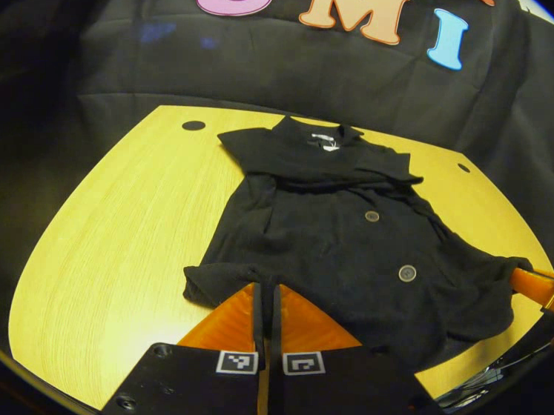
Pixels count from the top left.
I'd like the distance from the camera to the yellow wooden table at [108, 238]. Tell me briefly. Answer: The distance from the camera to the yellow wooden table at [108, 238] is 21.8 centimeters.
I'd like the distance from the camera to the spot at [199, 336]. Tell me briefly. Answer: The distance from the camera to the spot at [199, 336] is 8.5 centimeters.
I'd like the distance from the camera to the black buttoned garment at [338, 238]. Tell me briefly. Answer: The distance from the camera to the black buttoned garment at [338, 238] is 27.3 centimeters.
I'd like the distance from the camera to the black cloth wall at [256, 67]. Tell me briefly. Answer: The distance from the camera to the black cloth wall at [256, 67] is 62.7 centimeters.
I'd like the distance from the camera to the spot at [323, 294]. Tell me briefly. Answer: The distance from the camera to the spot at [323, 294] is 21.1 centimeters.
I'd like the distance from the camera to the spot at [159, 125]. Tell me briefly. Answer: The distance from the camera to the spot at [159, 125] is 44.2 centimeters.
